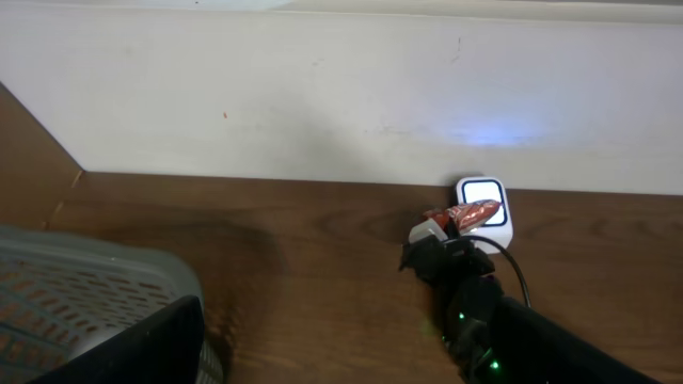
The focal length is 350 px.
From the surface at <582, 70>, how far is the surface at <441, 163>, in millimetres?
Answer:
Around 266 mm, point to point.
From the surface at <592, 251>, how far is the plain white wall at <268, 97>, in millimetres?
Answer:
Around 652 mm, point to point.
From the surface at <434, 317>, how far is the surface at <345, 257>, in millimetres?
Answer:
Around 182 mm, point to point.
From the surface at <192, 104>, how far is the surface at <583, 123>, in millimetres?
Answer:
Around 653 mm, point to point.
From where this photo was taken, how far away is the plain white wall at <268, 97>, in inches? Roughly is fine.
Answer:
That's 22 in.
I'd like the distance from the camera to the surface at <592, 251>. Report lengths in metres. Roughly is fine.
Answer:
It's roughly 0.64 m from the lens.
